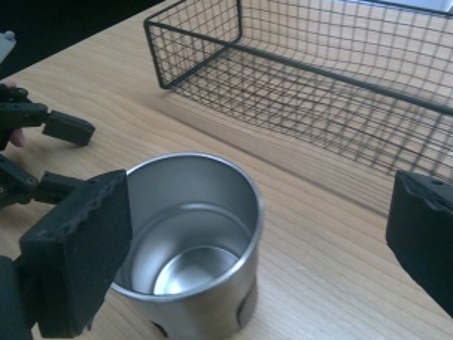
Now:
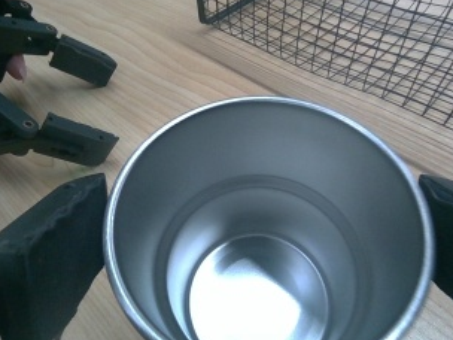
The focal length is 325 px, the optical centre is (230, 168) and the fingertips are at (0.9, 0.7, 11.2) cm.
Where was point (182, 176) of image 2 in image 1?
[138, 208]
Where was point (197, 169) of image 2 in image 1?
[148, 202]
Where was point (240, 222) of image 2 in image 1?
[187, 239]
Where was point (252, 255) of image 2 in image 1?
[198, 262]
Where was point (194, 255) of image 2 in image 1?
[152, 263]
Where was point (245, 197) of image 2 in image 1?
[187, 219]
